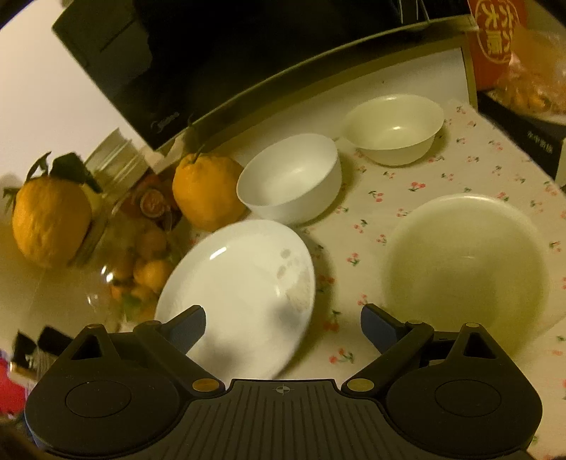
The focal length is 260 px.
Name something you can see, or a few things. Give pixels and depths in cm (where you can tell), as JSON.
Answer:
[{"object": "large cream dish", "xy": [467, 262], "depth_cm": 16.1}, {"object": "red box", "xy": [492, 39]}, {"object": "white bowl", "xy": [290, 177], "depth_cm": 30.7}]

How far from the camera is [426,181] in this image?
0.230 m

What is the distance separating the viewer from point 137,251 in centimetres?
28.0

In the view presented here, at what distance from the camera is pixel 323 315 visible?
0.203 meters

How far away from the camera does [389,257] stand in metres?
0.160

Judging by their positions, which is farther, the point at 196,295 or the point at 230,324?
the point at 196,295

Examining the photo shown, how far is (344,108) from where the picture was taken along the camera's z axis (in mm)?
322

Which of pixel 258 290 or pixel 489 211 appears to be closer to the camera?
pixel 489 211

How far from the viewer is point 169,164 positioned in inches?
14.32

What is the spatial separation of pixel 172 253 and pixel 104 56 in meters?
0.260

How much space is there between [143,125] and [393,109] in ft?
0.989

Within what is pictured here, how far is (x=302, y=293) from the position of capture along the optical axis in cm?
21.1

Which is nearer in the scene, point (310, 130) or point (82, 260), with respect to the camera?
point (82, 260)

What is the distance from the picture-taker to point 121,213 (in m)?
0.282

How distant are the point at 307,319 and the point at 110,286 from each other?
0.910 feet

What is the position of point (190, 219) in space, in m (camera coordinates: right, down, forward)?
(-0.116, -0.030, 0.311)

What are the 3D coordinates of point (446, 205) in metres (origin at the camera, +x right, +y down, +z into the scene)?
(0.112, -0.027, 0.157)

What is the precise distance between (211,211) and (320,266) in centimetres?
13.8
